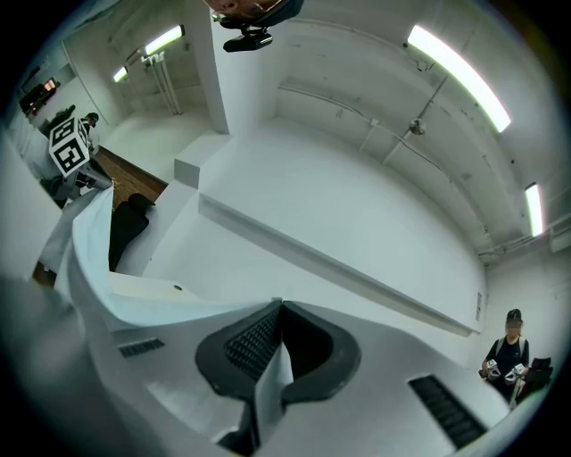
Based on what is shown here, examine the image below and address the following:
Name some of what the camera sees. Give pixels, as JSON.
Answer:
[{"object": "cloth", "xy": [90, 260]}]

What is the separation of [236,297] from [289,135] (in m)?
1.878

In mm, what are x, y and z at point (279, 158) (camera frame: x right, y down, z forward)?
(-57, -773, 1317)

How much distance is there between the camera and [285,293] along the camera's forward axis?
1.026 m

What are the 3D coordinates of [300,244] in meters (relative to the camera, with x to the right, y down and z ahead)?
(0.120, 0.099, 1.063)

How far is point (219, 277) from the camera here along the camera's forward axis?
1018 millimetres

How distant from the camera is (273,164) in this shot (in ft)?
4.185

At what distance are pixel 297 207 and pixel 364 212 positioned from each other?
651 millimetres

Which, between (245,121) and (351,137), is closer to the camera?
(245,121)

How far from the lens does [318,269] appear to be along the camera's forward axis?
1115 mm

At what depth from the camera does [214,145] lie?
1092mm

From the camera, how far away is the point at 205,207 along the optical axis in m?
1.224

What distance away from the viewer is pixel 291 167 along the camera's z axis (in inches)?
50.53

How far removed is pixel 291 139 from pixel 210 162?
0.998 meters

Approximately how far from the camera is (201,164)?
3.257 ft

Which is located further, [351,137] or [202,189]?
[351,137]

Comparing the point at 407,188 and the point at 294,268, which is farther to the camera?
the point at 407,188

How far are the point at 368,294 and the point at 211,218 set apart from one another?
1.630 metres
